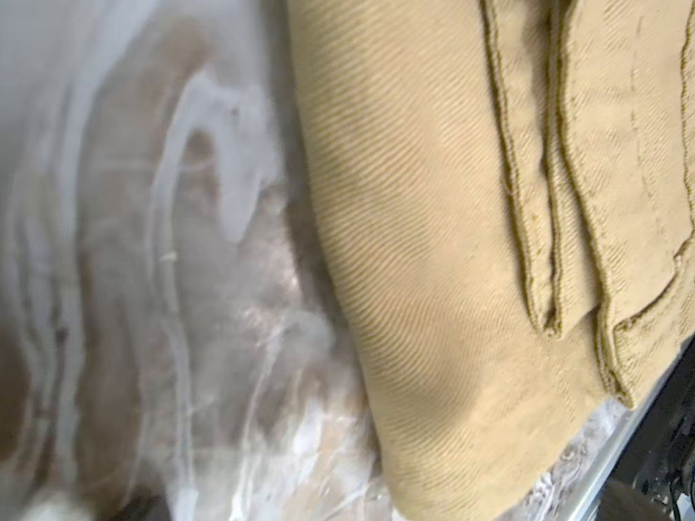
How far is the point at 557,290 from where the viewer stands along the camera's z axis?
12.9 cm

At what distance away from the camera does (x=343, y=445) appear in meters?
0.122

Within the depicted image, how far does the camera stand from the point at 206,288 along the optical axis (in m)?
0.094

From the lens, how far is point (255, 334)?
0.102 metres

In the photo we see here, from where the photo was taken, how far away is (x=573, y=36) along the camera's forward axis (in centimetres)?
9.8

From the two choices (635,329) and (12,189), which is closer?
(12,189)

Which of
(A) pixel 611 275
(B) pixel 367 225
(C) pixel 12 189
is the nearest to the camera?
(C) pixel 12 189

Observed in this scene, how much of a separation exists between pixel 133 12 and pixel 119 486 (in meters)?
0.080

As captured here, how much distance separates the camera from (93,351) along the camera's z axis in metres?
0.086

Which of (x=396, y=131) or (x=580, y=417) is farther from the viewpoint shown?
(x=580, y=417)

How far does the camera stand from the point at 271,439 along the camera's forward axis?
0.110m

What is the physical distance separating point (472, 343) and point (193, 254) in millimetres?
70

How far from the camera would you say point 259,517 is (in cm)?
11.3

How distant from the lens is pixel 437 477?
114mm

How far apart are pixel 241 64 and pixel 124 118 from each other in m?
0.022

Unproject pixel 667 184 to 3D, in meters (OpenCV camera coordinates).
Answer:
(0.102, -0.023, 0.138)

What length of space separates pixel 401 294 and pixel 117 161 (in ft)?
0.197

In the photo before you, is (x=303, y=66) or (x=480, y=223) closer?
(x=303, y=66)

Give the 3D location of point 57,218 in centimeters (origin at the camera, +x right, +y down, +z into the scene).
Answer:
(-4.6, -0.7, 7.8)

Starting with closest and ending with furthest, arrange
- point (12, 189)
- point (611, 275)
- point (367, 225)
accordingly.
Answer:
1. point (12, 189)
2. point (367, 225)
3. point (611, 275)

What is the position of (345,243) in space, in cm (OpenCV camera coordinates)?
(0.0, -0.3, 9.7)

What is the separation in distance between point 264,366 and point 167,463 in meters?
0.025

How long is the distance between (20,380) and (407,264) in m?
0.072
